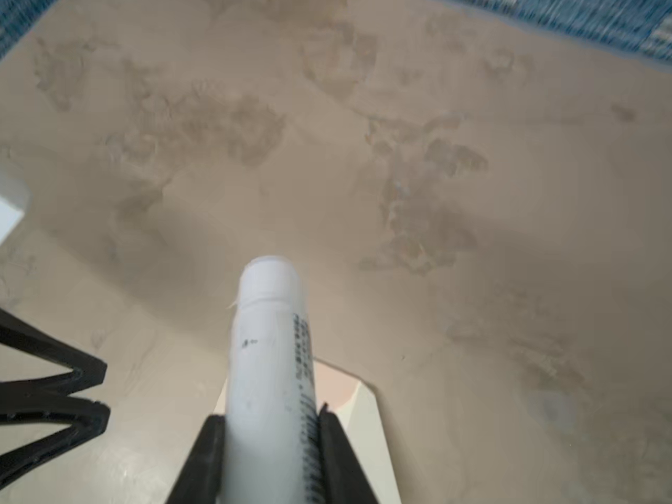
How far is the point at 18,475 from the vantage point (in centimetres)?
14.1

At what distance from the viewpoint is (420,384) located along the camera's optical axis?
1.079ft

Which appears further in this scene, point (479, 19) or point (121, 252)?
point (479, 19)

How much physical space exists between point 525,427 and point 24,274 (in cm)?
49.6

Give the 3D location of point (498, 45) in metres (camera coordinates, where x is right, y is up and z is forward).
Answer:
(0.183, 0.226, 0.448)

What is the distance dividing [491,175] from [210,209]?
11.54 inches

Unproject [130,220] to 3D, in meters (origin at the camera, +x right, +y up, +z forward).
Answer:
(-0.226, 0.033, 0.355)

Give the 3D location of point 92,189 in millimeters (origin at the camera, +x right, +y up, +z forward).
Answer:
(-282, 68, 364)

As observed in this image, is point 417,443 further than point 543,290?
No

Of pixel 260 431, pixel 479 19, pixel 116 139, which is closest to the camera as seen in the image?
pixel 260 431

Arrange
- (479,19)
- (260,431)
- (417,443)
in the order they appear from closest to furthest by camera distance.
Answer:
(260,431)
(417,443)
(479,19)

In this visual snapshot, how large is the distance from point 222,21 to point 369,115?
24.1 centimetres

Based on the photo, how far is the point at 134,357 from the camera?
315mm

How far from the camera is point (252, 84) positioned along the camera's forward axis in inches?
16.39

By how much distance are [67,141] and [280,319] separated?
44.4 cm

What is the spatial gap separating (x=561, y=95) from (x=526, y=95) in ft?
0.113

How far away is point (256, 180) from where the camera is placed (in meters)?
0.378

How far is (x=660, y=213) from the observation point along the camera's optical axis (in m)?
0.392

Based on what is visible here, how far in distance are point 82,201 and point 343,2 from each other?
0.404 meters

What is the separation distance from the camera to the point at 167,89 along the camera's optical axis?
1.344 ft

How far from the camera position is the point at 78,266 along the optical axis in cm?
33.6

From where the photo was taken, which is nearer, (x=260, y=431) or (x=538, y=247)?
(x=260, y=431)

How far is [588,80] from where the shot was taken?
0.437m
